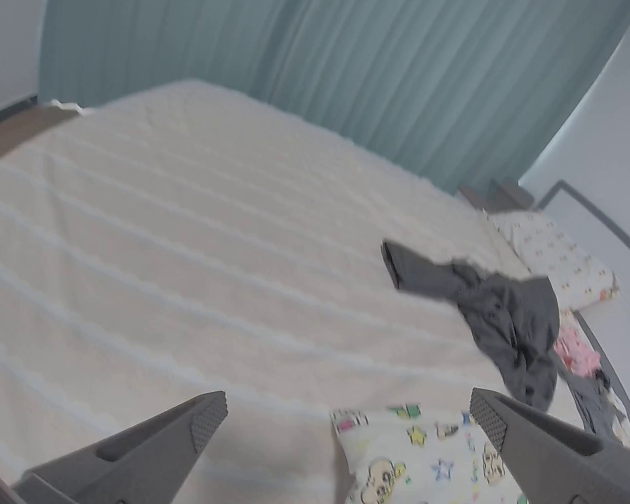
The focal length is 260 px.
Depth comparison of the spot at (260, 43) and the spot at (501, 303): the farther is the spot at (260, 43).
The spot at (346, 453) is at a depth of 201 mm.
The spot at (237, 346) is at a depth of 279 mm.
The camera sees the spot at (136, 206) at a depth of 373 mm.
